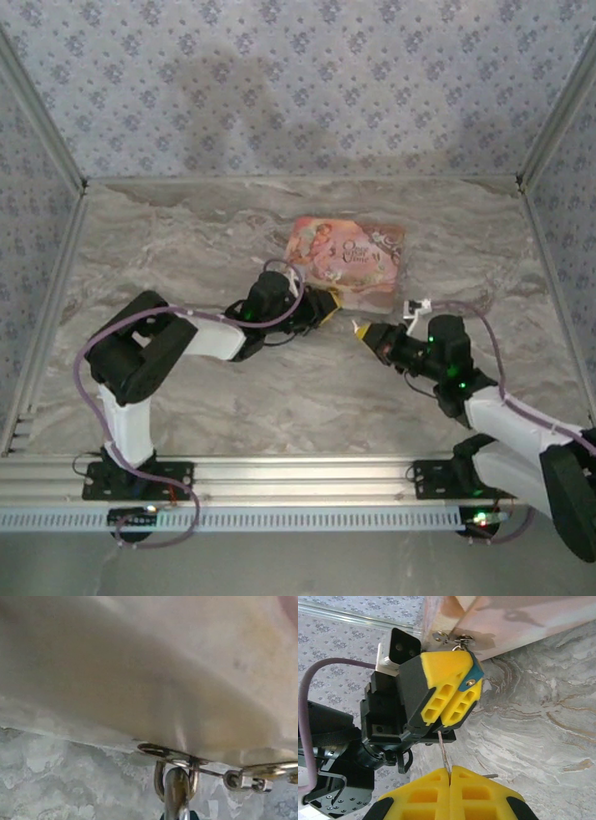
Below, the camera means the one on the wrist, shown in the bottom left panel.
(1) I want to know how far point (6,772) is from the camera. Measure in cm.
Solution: Roughly 14.9 cm.
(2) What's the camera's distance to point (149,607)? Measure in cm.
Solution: 4.8 cm from the camera.
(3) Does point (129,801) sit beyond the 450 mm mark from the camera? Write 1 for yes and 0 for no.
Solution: 0
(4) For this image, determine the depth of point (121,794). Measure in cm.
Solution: That's 22.1 cm.
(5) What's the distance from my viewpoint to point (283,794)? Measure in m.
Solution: The depth is 0.606 m.
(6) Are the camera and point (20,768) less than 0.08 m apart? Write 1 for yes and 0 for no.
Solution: 0
